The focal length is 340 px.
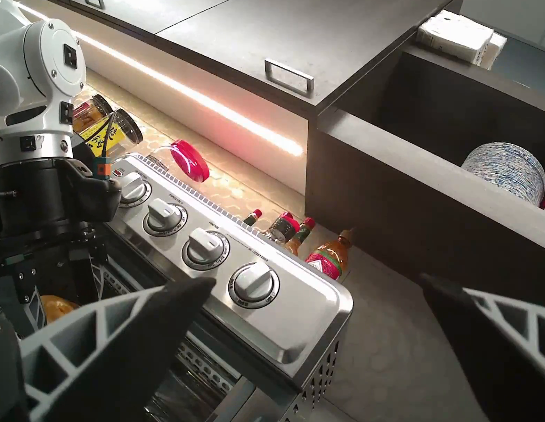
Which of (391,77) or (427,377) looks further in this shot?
(391,77)

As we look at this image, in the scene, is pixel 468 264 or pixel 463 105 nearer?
pixel 468 264

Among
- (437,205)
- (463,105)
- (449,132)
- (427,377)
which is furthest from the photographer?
(449,132)

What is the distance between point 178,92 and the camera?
960 millimetres

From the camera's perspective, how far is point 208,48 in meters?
0.705

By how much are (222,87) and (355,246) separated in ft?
1.558

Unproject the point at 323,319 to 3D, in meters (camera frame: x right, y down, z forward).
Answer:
(0.048, 0.106, 0.326)

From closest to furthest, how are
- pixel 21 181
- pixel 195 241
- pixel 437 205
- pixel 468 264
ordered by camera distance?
pixel 21 181
pixel 195 241
pixel 437 205
pixel 468 264

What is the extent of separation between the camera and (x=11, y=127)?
10.57 inches

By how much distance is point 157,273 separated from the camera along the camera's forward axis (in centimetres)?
37.6

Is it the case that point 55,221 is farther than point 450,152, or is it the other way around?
point 450,152

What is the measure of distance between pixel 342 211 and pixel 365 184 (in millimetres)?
123

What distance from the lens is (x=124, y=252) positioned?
1.320 ft

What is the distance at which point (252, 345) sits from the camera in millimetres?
313

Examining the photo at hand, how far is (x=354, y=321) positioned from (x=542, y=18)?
173.1cm

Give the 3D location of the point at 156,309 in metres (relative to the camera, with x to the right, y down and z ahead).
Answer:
(-0.029, 0.025, 0.086)

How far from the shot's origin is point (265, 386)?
0.303 metres

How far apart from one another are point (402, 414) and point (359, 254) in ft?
1.118

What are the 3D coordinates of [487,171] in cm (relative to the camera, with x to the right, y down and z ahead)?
(41.6, -7.5, 59.6)

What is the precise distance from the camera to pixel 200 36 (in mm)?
738

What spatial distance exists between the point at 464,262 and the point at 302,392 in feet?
1.403

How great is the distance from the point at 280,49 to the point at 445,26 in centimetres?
46.6

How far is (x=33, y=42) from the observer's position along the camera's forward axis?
25.6 cm
